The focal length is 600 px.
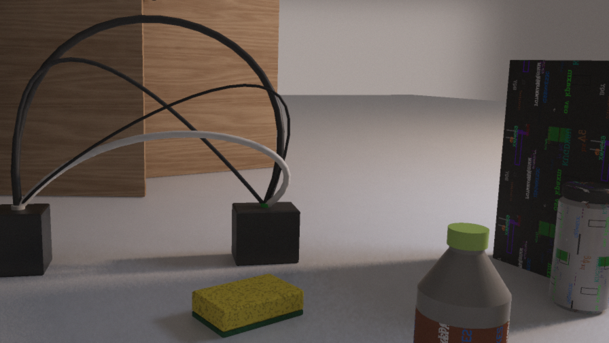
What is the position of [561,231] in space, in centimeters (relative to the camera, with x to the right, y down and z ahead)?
(29.9, 6.9, 69.4)

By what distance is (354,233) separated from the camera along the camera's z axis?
99.7cm

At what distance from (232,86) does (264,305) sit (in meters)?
0.295

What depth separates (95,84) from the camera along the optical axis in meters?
1.167

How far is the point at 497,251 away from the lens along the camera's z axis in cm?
87.9

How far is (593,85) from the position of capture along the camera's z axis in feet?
2.415

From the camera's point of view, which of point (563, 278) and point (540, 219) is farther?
point (540, 219)

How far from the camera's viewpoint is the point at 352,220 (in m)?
1.081

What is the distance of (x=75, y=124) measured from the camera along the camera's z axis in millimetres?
1178

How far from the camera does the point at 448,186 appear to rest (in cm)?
142.8

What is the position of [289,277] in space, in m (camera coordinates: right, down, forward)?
(-0.019, 0.138, 0.781)

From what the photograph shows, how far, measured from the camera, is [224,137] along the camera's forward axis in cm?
79.8

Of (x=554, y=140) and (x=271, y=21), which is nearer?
(x=554, y=140)

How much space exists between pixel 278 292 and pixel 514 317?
0.884 feet

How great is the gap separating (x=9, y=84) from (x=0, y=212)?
503 mm

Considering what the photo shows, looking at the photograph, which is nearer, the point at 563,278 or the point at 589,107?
the point at 563,278

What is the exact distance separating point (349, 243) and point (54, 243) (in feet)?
1.469
